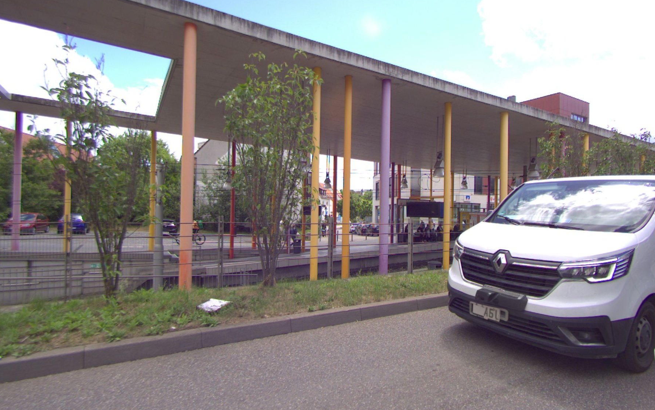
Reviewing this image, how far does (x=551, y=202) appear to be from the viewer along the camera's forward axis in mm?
5778

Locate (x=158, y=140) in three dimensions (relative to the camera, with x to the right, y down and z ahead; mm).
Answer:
(-22203, -8134, 47065)

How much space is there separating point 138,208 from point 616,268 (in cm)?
557

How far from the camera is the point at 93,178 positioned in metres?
4.00

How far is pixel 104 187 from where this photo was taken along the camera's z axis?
4223 mm

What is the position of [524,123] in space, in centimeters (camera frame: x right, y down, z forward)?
(857, -343, 1589)

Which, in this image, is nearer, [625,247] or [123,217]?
[625,247]

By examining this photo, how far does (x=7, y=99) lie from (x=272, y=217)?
17073 mm

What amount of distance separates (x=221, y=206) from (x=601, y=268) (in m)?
33.5

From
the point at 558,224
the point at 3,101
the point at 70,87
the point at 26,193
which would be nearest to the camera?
the point at 70,87

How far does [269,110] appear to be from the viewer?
503cm

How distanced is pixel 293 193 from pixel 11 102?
17.2m

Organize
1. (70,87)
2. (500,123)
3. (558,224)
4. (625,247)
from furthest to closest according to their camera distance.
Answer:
(500,123) > (558,224) > (70,87) > (625,247)

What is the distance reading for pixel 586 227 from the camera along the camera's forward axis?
4151 mm

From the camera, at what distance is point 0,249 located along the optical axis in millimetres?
16192

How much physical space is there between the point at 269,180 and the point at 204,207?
1200 inches

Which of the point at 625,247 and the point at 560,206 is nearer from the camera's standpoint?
the point at 625,247

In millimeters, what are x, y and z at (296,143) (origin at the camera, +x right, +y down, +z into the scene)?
(-446, -834, 5125)

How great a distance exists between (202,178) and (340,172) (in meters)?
24.4

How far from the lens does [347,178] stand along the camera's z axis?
36.1ft

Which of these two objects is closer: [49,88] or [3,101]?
[49,88]

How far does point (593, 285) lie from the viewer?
137 inches

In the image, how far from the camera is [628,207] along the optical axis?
4490mm
